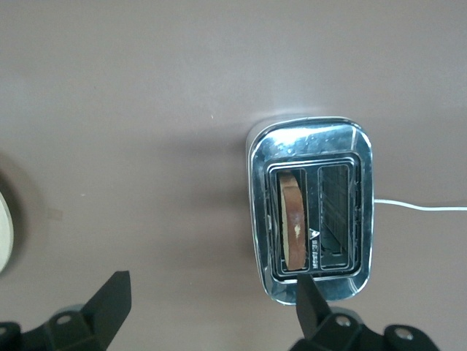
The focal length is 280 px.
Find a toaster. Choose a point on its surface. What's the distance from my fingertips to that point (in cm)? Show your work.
Where the fingertips would meet: pixel (216, 279), depth ≈ 16.4 cm
Toaster: pixel (310, 212), depth ≈ 35.7 cm
Ahead = object depth − fingertip depth = 35.7 − 16.4 = 19.3 cm
Right of the fingertips ≈ 10.6 cm
Down from the fingertips ≈ -1.5 cm
Straight-line distance = √(ahead² + right² + down²) = √(19.3² + 10.6² + (-1.5)²) = 22.1 cm
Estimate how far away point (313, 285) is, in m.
0.13
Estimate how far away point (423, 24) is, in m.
0.47
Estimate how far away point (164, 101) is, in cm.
50.4
